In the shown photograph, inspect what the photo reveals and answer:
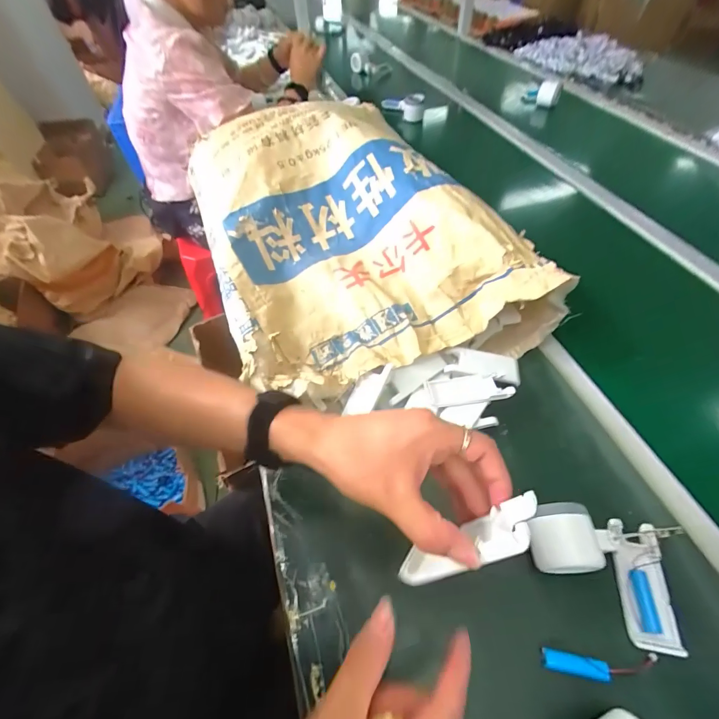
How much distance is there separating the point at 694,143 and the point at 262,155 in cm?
107.8

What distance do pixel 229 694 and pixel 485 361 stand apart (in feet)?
1.555

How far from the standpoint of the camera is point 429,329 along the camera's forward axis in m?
0.501

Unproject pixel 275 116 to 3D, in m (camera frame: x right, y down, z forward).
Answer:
(-0.167, -0.482, 0.710)

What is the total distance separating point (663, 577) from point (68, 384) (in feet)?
1.837

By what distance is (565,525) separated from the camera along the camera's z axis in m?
0.332

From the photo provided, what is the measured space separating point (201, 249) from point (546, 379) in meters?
1.170

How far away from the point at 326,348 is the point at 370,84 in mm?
1618

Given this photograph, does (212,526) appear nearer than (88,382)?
No

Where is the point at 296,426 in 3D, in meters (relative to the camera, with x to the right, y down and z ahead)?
(-0.048, 0.051, 0.275)

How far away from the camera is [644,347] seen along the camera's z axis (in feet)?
1.681

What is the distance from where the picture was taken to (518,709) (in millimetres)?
298

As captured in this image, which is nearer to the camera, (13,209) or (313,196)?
(313,196)

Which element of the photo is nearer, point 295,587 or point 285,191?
point 295,587

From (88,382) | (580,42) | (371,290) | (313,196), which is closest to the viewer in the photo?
(88,382)

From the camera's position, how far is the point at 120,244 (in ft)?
7.842

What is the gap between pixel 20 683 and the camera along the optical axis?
20.5 centimetres

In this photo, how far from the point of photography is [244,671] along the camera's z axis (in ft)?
1.284

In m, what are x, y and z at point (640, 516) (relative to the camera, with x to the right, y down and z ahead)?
(0.296, 0.166, 0.376)

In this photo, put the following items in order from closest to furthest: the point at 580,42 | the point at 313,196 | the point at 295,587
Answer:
the point at 295,587 → the point at 313,196 → the point at 580,42

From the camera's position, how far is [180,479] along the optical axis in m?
1.179

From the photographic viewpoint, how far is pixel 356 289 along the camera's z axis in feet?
1.751

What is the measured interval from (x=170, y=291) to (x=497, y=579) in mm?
2049
